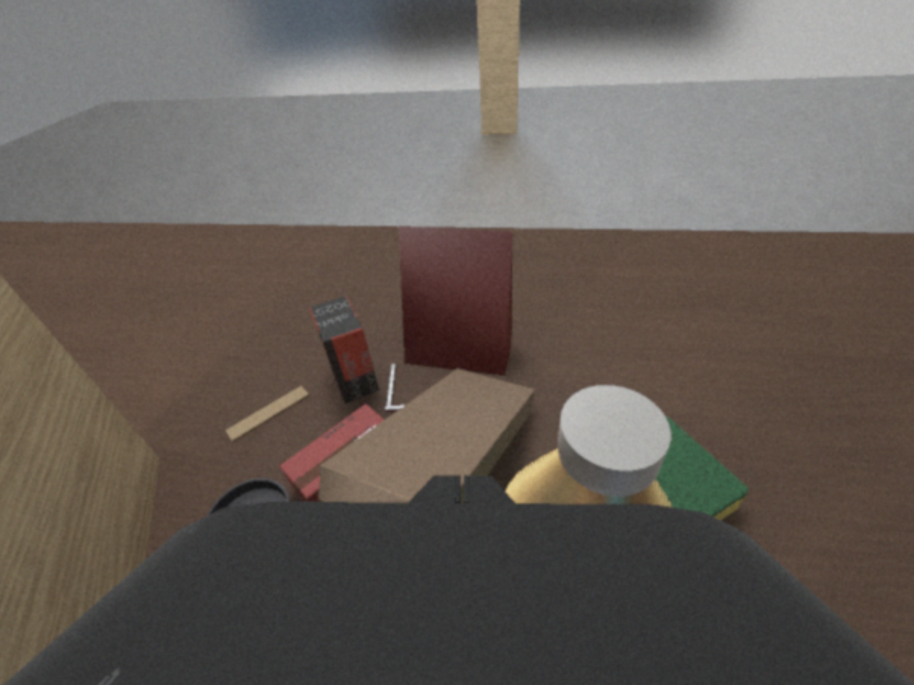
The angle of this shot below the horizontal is 42°.
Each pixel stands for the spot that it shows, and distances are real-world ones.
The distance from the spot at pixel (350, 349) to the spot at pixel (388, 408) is 6.2 cm.
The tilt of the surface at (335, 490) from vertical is 27°.
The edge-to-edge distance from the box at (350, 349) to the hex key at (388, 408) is 0.8 cm.
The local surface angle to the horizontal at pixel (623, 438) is 0°.
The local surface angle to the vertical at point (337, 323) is 90°.
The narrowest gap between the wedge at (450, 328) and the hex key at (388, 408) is 0.8 cm.
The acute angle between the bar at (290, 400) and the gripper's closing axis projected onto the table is 42°.
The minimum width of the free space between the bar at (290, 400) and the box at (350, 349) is 2.6 cm.
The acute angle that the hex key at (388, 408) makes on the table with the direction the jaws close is 88°.
